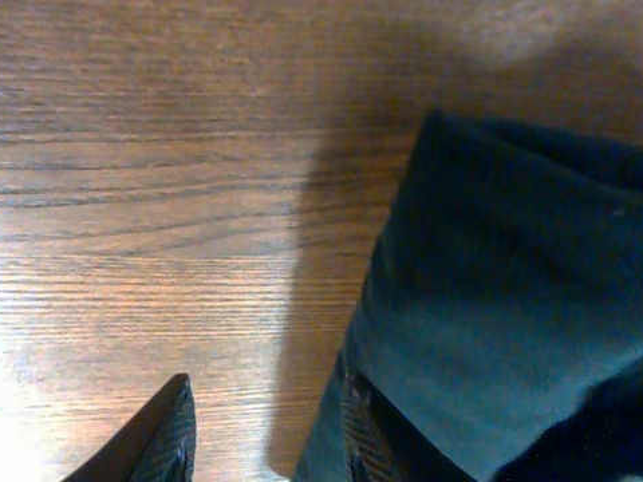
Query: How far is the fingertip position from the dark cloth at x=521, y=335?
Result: The fingertips are 0.064 m from the dark cloth at x=521, y=335.
